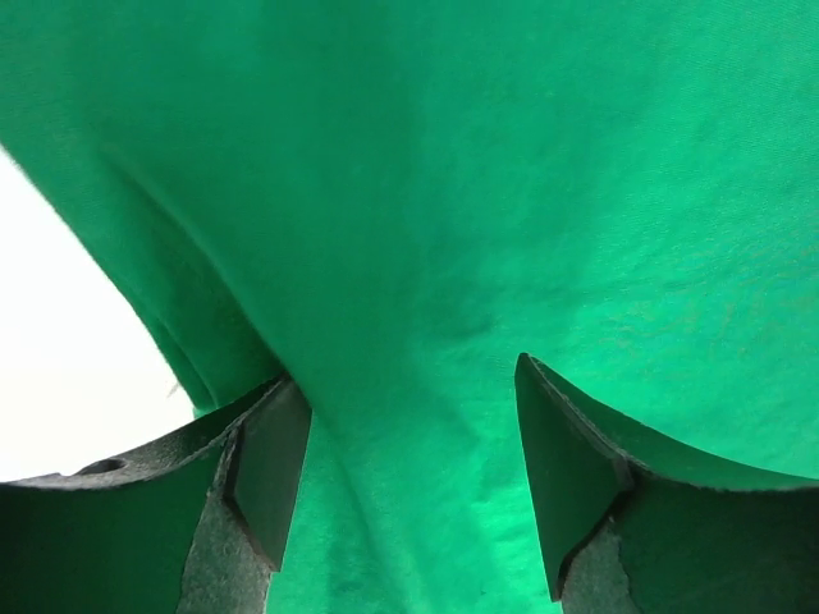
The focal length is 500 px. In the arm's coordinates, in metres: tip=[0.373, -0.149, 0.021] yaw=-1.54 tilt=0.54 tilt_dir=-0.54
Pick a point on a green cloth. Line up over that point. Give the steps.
Green cloth: at (393, 197)
Where the gripper would land: (409, 368)
Offset right in the image ≈ -0.003 m
Offset up in the image ≈ 0.052 m
Image right, in the arm's axes = (cos(yaw), sin(yaw)) = (cos(-1.54), sin(-1.54)) = (0.031, -1.000)
Image up, in the arm's axes = (-sin(yaw), cos(yaw)) = (1.000, 0.031)
Move = offset right * image right + offset up * image up = -0.003 * (0.031, -1.000) + 0.052 * (1.000, 0.031) = (0.052, 0.005) m
New position = tip + move = (0.373, -0.149) + (0.052, 0.005) = (0.425, -0.144) m
Distance to move = sqrt(0.052^2 + 0.005^2) = 0.052 m
Lined up already (within 0.02 m)? 0.052 >= 0.02, so no
